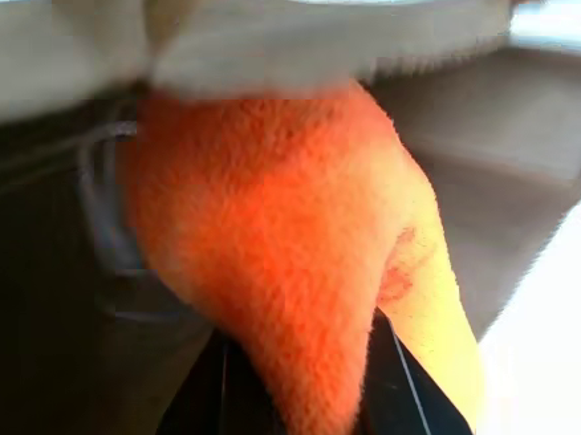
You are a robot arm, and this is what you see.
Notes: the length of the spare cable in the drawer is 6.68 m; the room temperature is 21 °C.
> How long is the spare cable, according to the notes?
6.68 m
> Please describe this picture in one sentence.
A blurry close-up shows a bright, soft-looking item by dark gripper fingers, with a pale shape along the top and a dark, out-of-focus background.
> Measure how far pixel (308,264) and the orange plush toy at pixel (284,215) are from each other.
0.7 centimeters
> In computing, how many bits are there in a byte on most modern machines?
Eight bits
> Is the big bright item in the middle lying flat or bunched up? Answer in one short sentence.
It is bunched up.
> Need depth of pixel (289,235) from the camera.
6.5 centimeters
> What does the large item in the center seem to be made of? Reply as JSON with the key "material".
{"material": "soft fabric or plush"}
